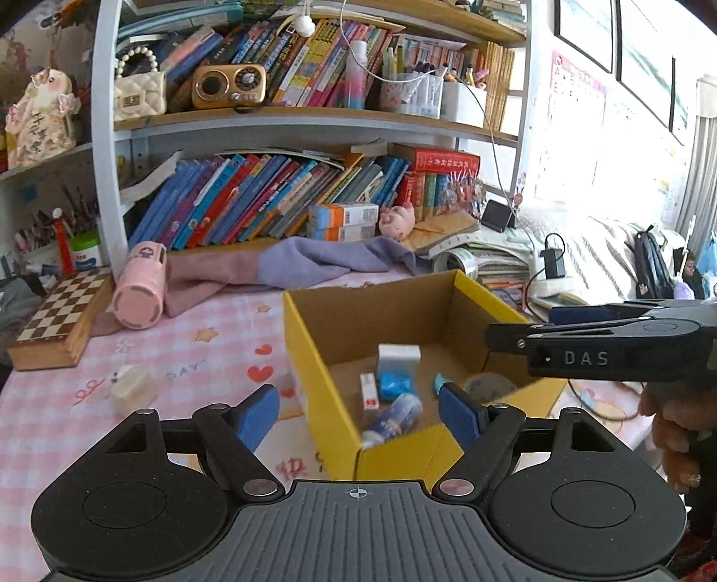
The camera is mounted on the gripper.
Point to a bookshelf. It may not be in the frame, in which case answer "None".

<314, 120>

